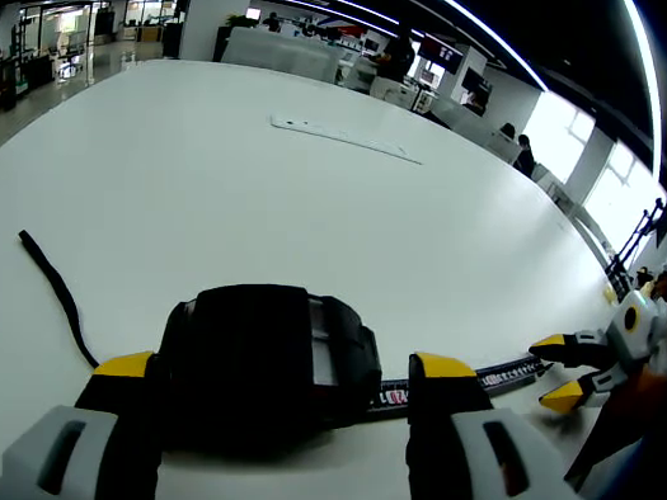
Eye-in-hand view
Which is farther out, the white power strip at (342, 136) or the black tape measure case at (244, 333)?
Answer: The white power strip.
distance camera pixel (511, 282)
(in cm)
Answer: 30.9 centimetres.
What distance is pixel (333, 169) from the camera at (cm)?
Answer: 33.4 centimetres.
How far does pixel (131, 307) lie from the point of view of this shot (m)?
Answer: 0.126 metres.
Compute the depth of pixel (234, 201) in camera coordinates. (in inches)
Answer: 8.9 inches.
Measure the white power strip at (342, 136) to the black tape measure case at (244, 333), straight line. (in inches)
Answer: 17.1 inches.
